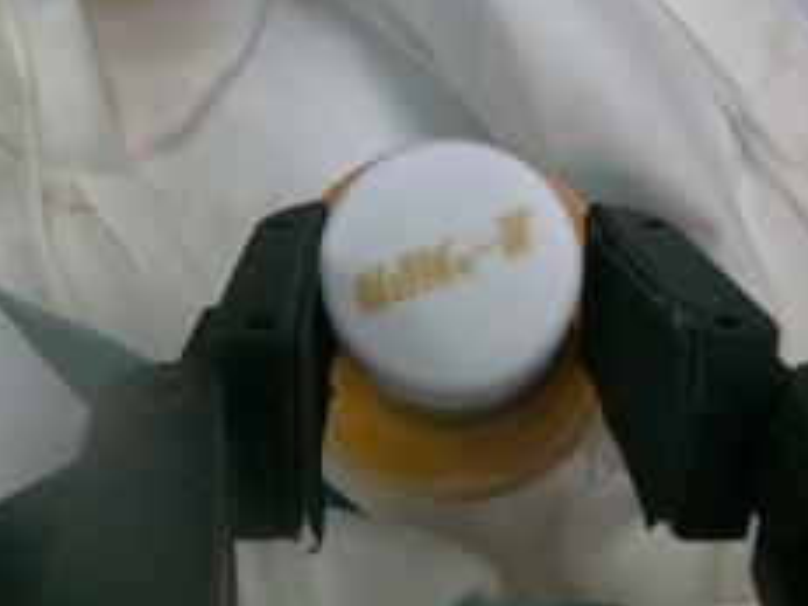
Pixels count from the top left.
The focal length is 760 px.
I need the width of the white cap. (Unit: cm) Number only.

3.0

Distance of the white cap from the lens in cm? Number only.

8.9

